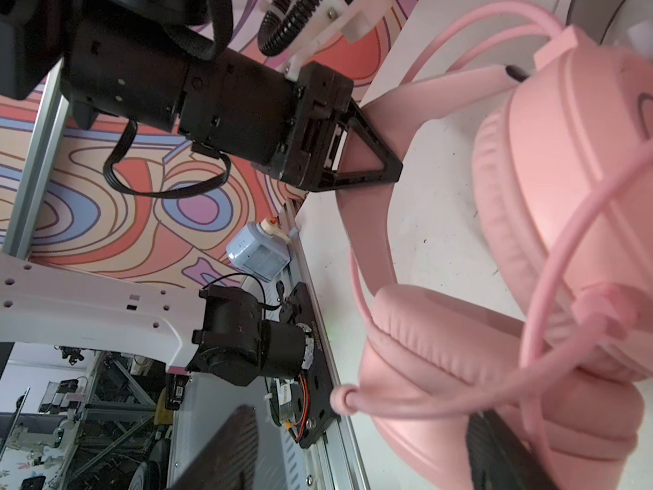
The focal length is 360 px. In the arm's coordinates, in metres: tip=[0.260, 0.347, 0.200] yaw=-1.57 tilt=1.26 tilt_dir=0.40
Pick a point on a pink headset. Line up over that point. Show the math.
Pink headset: at (634, 255)
Where the gripper would land: (438, 431)
Offset right in the image ≈ 0.065 m
Offset up in the image ≈ 0.031 m
Image right, in the arm's axes = (cos(yaw), sin(yaw)) = (cos(-1.57), sin(-1.57)) = (0.001, -1.000)
Image up, in the arm's axes = (-sin(yaw), cos(yaw)) = (1.000, 0.001)
Move = offset right · image right + offset up · image up = 0.065 · (0.001, -1.000) + 0.031 · (1.000, 0.001) = (0.031, -0.065) m
New position = tip + move = (0.260, 0.347) + (0.031, -0.065) = (0.291, 0.282) m
Length of the move = √(0.031² + (-0.065)²) = 0.072 m
Lined up before the move (within 0.02 m)? 0.072 ≥ 0.02, so no
